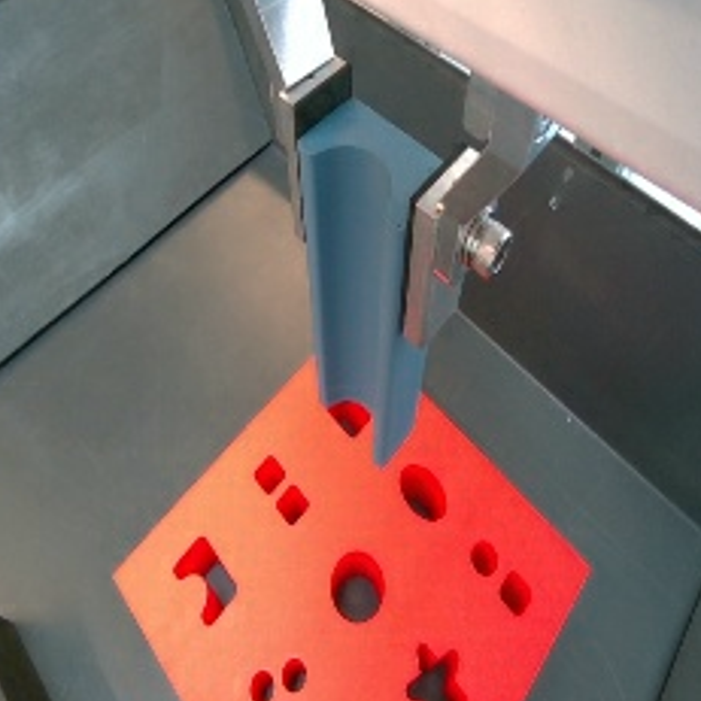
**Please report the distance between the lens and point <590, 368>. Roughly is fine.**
39 cm

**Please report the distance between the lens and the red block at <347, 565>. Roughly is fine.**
33 cm

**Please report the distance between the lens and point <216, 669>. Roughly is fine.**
29 cm

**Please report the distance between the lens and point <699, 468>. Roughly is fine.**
35 cm

